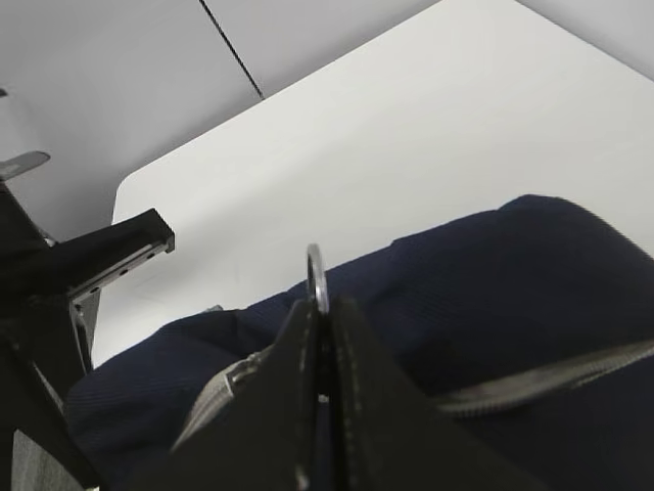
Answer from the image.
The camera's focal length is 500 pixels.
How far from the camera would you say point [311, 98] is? About 73.3 cm
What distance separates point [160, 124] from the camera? About 80.9 cm
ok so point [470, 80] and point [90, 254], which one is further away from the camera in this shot Point [470, 80]
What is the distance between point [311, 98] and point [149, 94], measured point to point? About 25.2 cm
